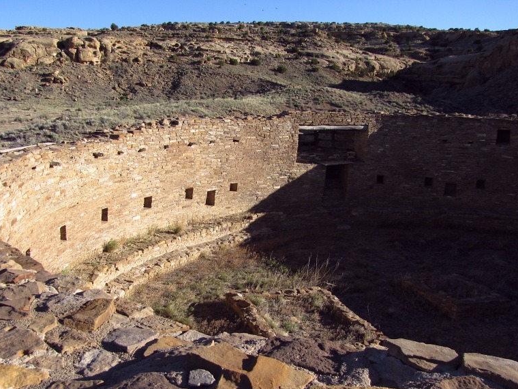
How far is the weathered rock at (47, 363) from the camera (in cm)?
342.8
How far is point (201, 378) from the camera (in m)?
3.094
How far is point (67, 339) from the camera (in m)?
3.754
